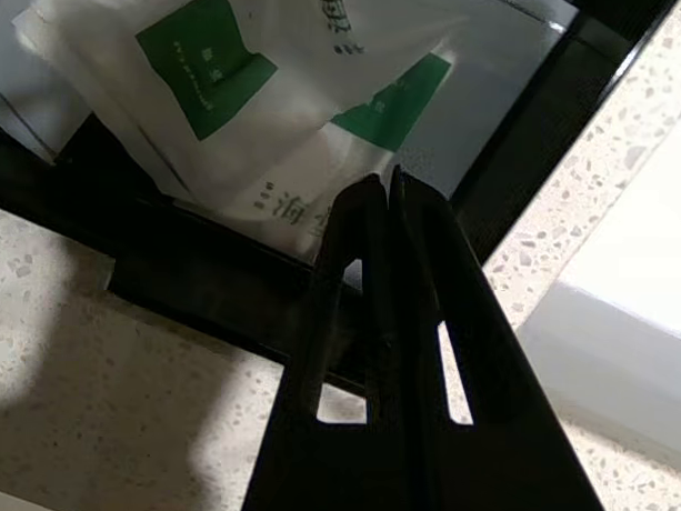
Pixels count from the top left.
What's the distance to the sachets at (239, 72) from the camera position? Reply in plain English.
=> In this image, the depth of the sachets at (239, 72) is roughly 172 millimetres.
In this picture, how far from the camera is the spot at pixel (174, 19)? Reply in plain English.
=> The range from the camera to the spot at pixel (174, 19) is 166 millimetres.
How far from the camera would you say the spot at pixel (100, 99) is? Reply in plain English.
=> The estimated depth of the spot at pixel (100, 99) from the camera is 178 millimetres.
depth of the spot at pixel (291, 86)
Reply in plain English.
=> From the viewpoint of this photo, the spot at pixel (291, 86) is 176 millimetres away.
